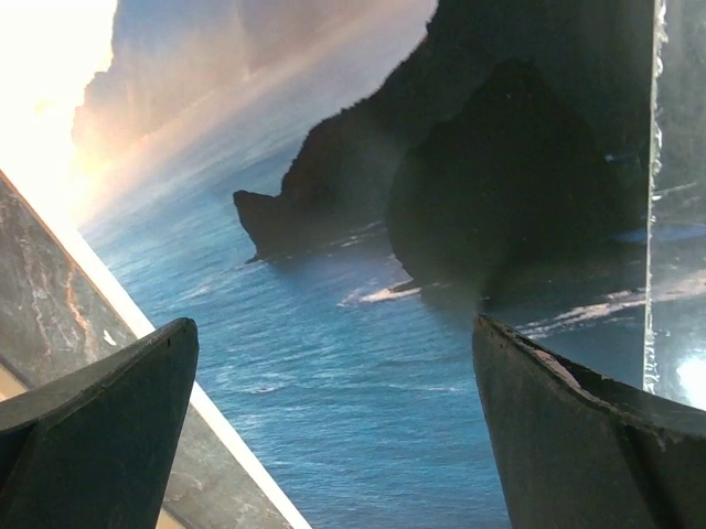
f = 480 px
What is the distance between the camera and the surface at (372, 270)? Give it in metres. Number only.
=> 0.165
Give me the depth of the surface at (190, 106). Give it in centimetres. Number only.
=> 15.6
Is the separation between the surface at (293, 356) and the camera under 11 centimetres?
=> No.
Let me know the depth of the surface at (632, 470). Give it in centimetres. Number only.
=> 6.8
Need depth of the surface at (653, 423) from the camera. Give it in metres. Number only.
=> 0.068
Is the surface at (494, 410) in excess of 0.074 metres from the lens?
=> Yes.
